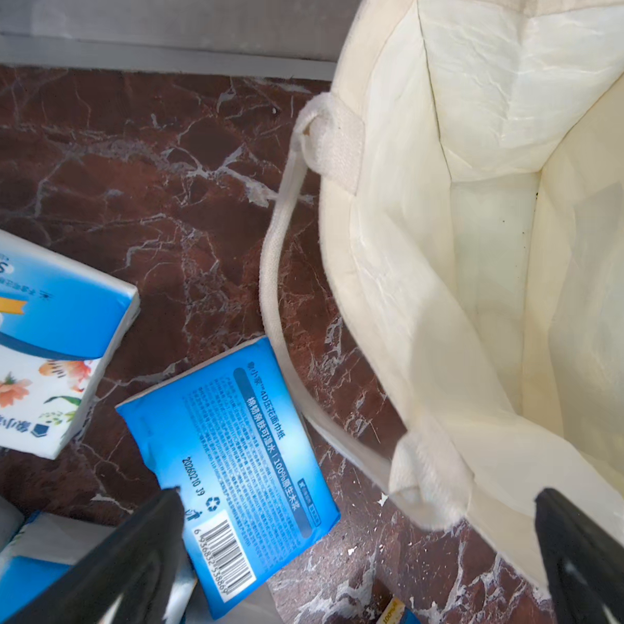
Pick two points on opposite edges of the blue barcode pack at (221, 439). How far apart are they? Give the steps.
True size ≈ 12.8 cm
Endpoints: (190, 370), (281, 567)
Size in pixels = √((281 − 190)² + (567 − 370)²) = 217 px
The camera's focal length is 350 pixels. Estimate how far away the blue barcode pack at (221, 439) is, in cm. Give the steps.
Depth = focal length × true size / size in pixels = 350 × 12.8 / 217 = 20.6 cm
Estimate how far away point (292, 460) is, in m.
0.229
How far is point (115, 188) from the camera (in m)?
0.258
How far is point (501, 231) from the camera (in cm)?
36.5
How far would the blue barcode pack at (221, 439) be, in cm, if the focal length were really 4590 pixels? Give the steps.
Depth = focal length × true size / size in pixels = 4590 × 12.8 / 217 = 270.7 cm
